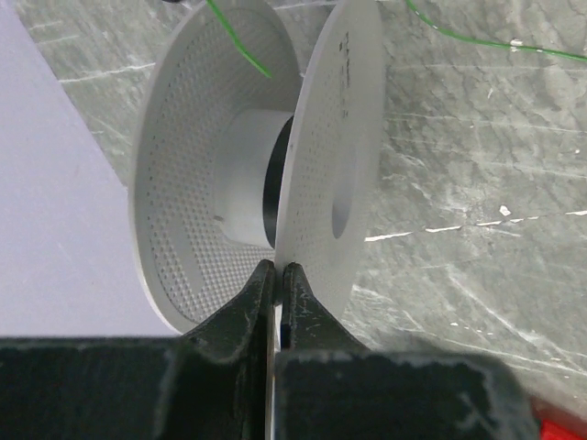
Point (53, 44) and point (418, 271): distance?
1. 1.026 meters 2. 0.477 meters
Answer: 2
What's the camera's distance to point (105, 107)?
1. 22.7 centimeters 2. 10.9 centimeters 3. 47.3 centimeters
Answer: 3
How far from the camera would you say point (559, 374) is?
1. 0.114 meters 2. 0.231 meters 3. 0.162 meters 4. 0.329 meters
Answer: 4
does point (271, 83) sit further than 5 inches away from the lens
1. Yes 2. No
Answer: 1
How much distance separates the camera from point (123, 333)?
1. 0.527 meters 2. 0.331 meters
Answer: 1
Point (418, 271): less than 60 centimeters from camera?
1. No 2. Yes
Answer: 2
